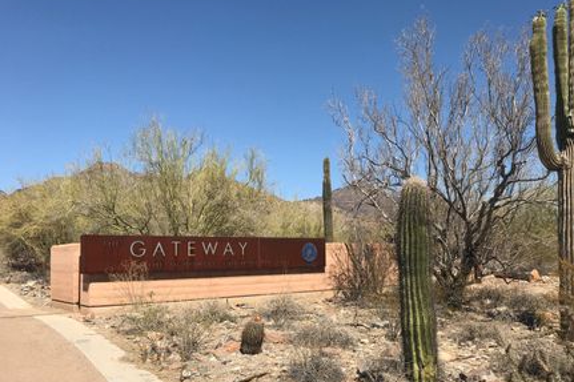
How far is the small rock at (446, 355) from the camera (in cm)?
808.6
